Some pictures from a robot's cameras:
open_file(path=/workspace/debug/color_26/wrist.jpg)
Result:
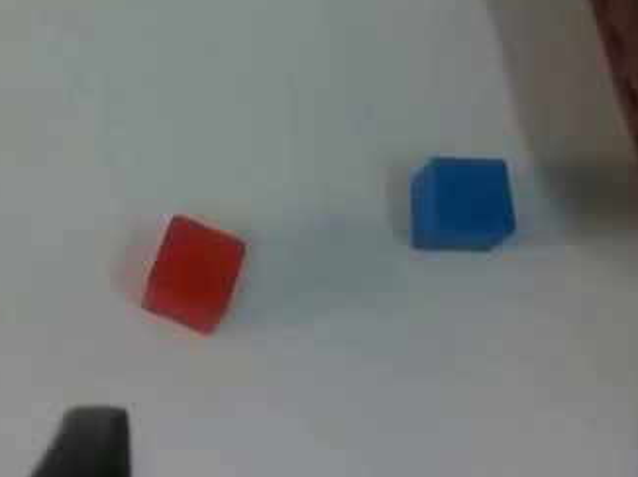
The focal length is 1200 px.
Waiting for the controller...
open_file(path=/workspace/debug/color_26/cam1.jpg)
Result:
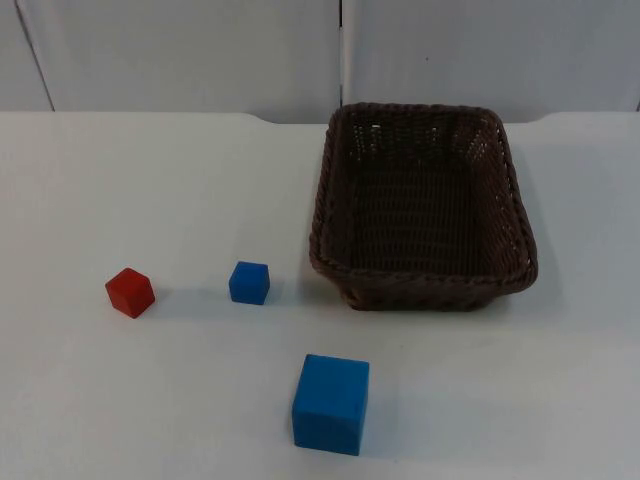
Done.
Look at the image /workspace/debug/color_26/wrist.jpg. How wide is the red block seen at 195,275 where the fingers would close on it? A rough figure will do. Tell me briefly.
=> Around 3 cm, I'd say.
